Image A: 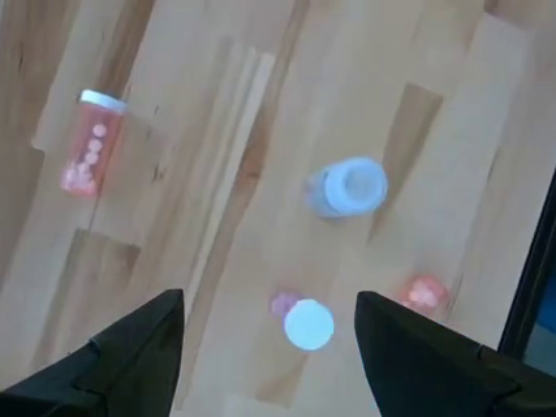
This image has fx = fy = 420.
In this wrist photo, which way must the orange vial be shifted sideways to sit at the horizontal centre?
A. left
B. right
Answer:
B
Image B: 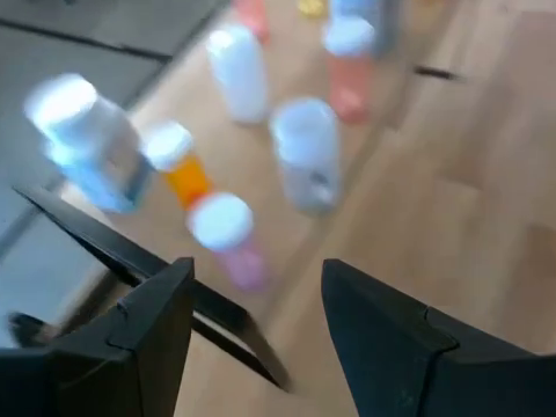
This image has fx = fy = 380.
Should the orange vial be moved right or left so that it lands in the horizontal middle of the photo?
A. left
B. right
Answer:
B
